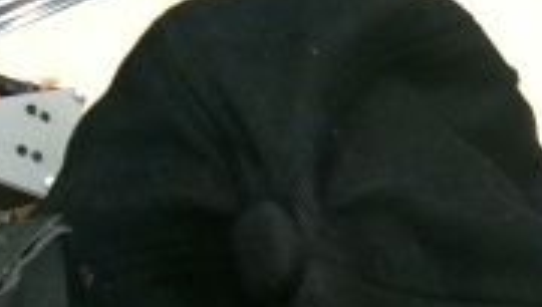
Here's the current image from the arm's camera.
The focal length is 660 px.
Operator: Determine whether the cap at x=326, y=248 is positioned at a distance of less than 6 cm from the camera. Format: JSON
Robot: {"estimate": false}
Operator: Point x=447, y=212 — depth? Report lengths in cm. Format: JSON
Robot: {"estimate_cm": 12.5}
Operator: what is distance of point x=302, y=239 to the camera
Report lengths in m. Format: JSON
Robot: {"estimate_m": 0.113}
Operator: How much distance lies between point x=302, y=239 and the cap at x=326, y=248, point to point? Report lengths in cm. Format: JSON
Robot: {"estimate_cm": 0.6}
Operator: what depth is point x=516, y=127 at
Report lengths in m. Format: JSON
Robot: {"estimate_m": 0.171}
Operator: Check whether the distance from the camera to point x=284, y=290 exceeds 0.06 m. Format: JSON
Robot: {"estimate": true}
